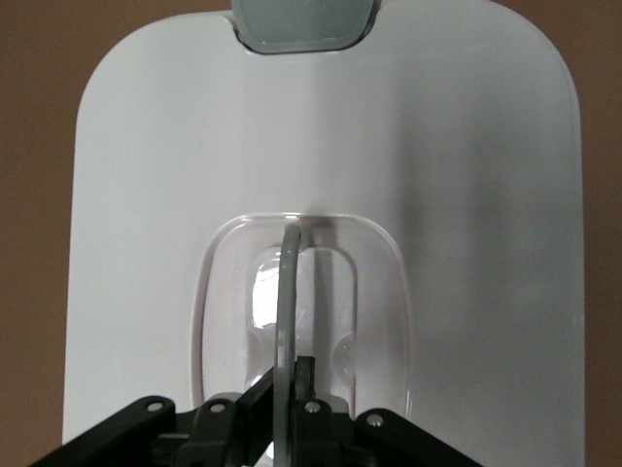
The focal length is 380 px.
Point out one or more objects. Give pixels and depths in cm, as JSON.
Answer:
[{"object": "thin grey handle", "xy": [288, 282], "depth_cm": 16.8}, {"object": "lid", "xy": [466, 195], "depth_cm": 19.3}]

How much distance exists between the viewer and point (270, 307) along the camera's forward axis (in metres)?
0.203

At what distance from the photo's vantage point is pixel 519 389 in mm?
183

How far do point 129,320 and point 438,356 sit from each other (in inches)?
6.81

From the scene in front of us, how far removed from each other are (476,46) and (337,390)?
19.4cm

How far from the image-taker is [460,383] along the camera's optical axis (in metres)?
0.186

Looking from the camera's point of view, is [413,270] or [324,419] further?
[413,270]

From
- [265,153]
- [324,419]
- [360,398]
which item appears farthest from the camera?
[265,153]

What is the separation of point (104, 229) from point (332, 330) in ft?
0.482

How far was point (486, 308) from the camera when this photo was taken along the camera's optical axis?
18.8cm

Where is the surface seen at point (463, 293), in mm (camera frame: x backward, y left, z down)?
(-191, -76, 28)

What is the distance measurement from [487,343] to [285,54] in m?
0.189

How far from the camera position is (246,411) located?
116 mm

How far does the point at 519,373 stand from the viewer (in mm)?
183

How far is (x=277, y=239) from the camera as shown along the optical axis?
211 millimetres

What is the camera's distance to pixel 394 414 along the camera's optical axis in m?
0.112

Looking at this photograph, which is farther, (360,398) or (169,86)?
(169,86)

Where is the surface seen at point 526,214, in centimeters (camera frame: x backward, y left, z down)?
(-18.9, -10.7, -1.2)
